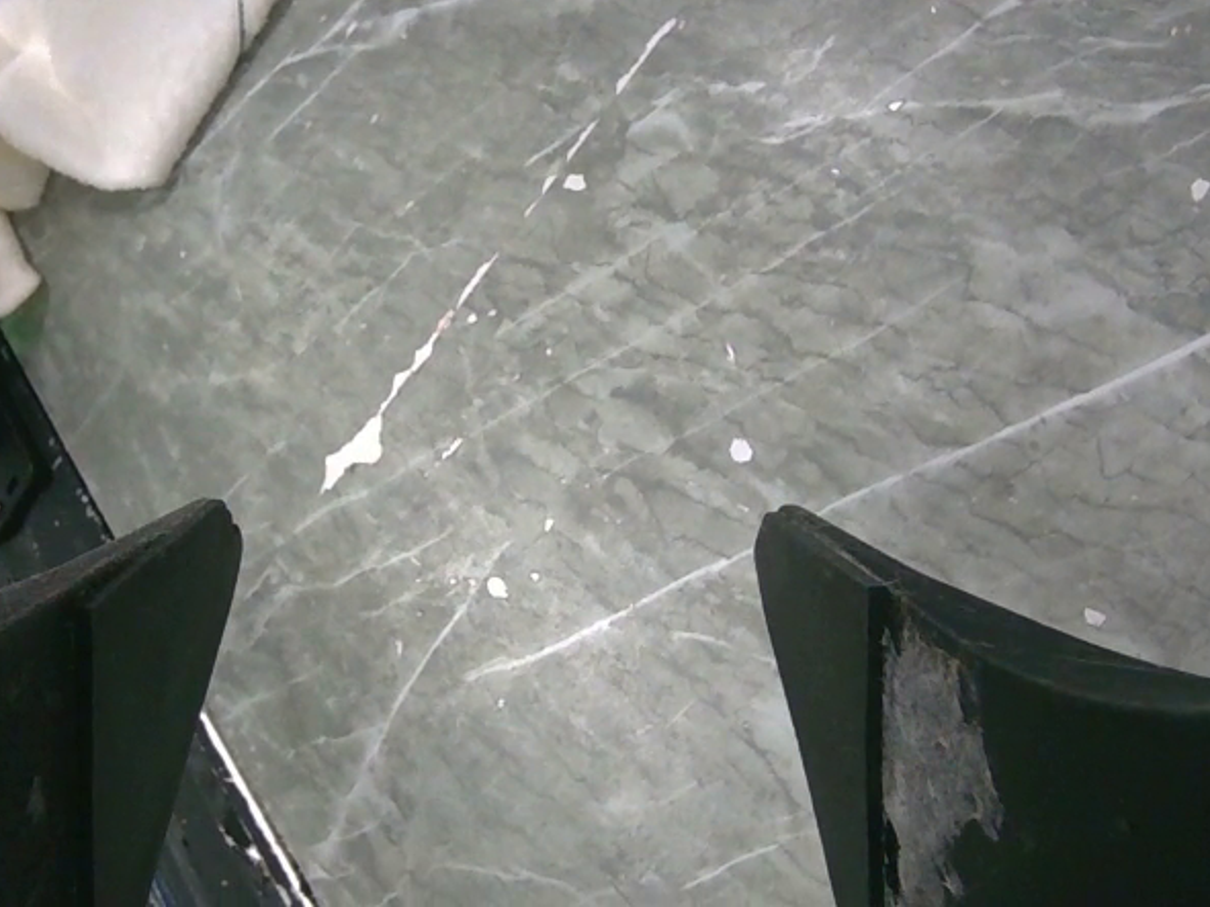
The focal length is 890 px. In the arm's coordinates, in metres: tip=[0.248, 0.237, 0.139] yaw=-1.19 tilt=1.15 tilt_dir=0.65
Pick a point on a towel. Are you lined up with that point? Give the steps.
Towel: pixel (64, 87)
Spot straight below the gripper: (740, 557)
Gap right in the image ≈ -0.328 m
Gap up in the image ≈ 0.241 m
Image right, in the arm's axes = (cos(yaw), sin(yaw)) = (cos(-1.19), sin(-1.19)) = (0.372, -0.928)
Image up, in the arm's axes = (-sin(yaw), cos(yaw)) = (0.928, 0.372)
Move = gap right * image right + gap up * image up = -0.328 * (0.372, -0.928) + 0.241 * (0.928, 0.372) = (0.102, 0.394) m
Target = tip + move = (0.248, 0.237) + (0.102, 0.394) = (0.350, 0.631) m
Length of the move = sqrt(0.102^2 + 0.394^2) = 0.407 m
Lined up (within 0.02 m)? 0.407 >= 0.02, so no
